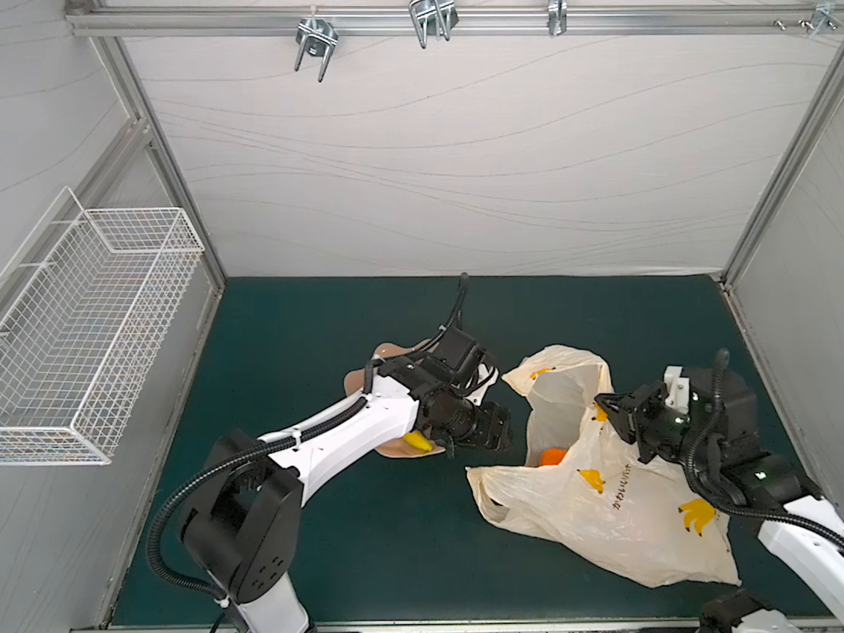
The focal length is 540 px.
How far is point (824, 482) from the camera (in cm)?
98.1
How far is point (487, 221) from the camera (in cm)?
117.6
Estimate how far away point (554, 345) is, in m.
0.868
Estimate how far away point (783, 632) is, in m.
0.611
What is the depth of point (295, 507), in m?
0.455
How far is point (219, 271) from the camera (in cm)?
123.3
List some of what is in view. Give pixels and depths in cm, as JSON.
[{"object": "white wire basket", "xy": [55, 358], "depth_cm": 70.2}]
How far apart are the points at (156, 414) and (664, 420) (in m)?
0.942
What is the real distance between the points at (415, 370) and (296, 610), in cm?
31.1
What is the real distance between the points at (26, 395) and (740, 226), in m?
1.301
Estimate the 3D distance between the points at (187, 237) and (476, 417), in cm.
49.8
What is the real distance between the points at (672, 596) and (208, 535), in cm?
66.5
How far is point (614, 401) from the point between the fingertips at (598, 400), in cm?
2.8
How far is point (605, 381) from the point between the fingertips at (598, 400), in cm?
2.9
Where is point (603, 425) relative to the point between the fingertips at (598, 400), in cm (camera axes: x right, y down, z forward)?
-0.2, 3.0, -3.8
